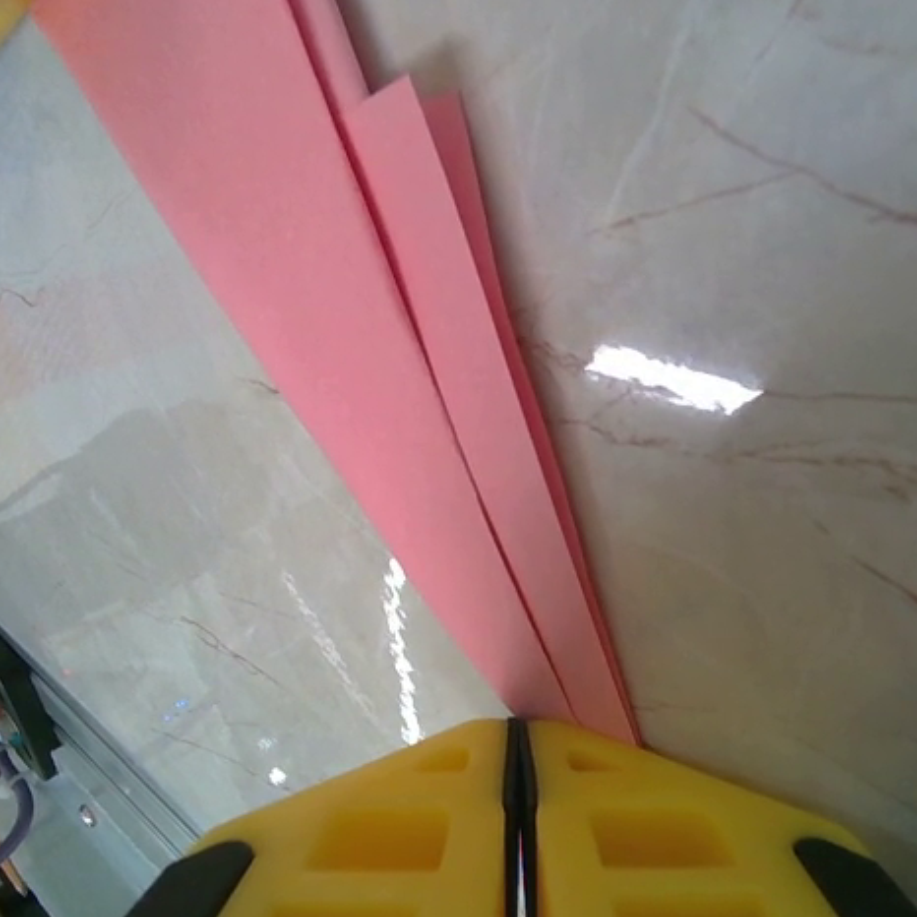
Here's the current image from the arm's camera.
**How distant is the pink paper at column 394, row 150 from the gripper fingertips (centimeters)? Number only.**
6.9

